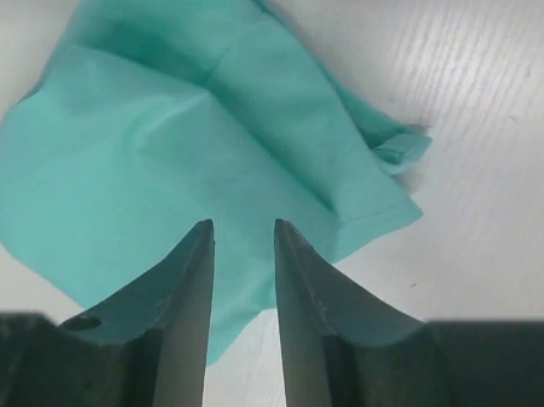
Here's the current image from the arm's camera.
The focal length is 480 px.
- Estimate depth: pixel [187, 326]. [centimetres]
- 8.2 cm
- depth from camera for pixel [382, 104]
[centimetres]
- 26.8 cm
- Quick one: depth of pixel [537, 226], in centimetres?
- 29.0 cm
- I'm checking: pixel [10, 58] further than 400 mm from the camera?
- no
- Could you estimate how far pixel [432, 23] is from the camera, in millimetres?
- 249 mm
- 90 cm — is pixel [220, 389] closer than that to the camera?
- yes
